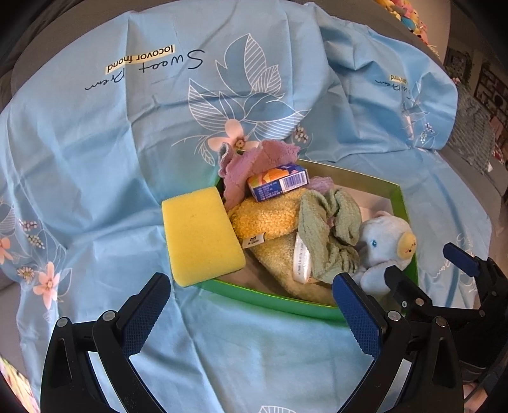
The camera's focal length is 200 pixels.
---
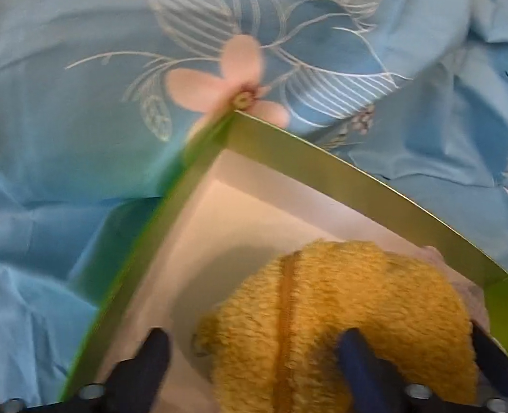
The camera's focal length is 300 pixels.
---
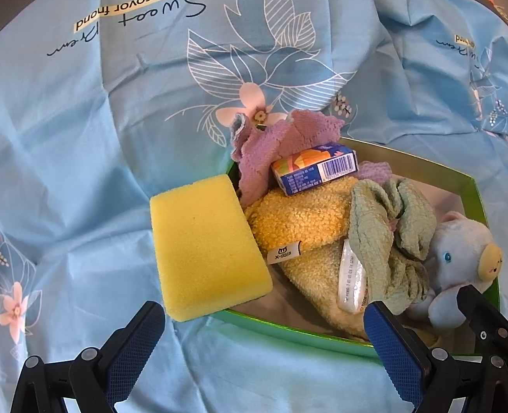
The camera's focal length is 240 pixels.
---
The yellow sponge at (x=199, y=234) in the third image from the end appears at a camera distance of 7 in.
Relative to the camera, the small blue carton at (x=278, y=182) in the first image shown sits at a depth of 9 in.
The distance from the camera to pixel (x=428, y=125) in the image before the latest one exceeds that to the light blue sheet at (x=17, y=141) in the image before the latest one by 7 in.
